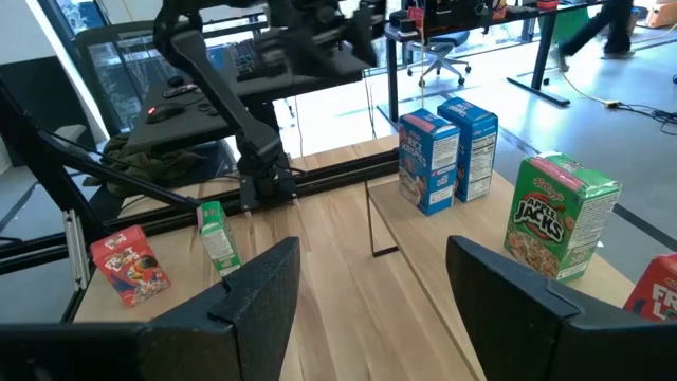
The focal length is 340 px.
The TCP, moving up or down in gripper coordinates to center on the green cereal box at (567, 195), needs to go 5.2 centimetres down.
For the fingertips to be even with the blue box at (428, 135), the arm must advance 30.5 centimetres.
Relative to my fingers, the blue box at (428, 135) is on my right.
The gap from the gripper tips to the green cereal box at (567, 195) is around 26.3 centimetres.
